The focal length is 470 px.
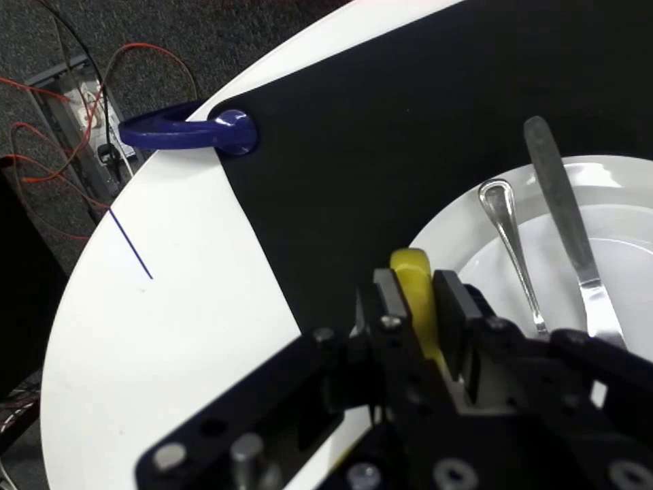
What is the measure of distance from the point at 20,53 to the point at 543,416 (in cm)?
134.7

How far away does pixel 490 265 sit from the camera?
1.002 ft

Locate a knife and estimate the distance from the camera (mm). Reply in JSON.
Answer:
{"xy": [560, 194], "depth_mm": 268}

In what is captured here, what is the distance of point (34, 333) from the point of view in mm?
1157

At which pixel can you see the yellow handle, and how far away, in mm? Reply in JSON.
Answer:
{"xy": [411, 265], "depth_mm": 168}

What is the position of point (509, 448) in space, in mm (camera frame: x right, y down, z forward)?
(33, 37, 84)

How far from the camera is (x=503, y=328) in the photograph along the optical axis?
0.123m

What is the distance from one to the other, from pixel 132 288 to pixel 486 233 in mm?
285

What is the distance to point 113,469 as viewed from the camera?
19.64 inches

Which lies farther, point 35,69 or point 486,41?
point 35,69

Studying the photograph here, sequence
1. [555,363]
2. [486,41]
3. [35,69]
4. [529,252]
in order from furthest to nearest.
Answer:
1. [35,69]
2. [529,252]
3. [486,41]
4. [555,363]

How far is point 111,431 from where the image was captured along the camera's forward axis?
18.62 inches

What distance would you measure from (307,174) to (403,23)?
4.41 inches

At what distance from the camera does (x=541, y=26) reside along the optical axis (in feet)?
0.867

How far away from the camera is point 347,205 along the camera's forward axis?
32.8 centimetres

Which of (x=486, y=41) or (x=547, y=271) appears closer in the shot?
(x=486, y=41)

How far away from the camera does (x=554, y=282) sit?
0.306m

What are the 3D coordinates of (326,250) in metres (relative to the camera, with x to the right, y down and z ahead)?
(0.000, 0.004, 0.345)
